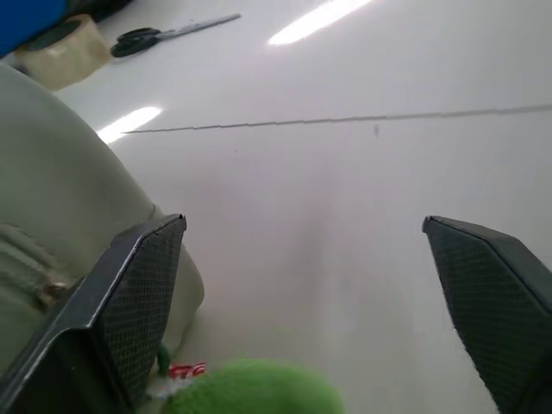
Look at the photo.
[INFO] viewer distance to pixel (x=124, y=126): 338mm
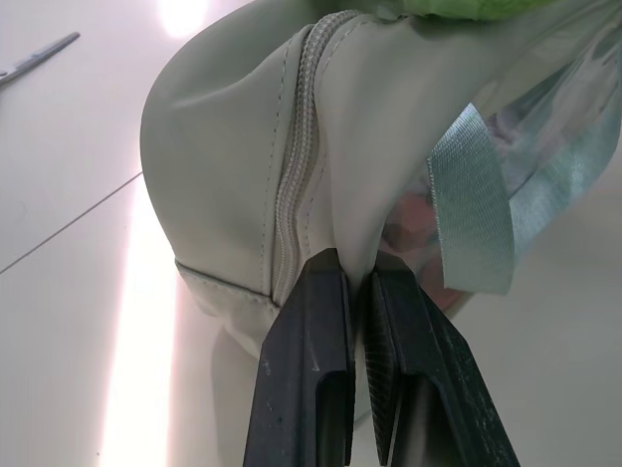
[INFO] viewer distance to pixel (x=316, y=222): 104mm
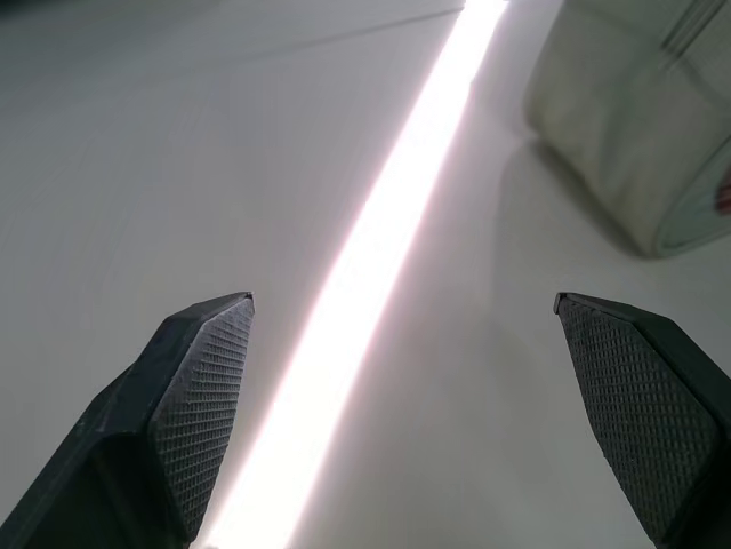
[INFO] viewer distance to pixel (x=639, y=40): 158mm
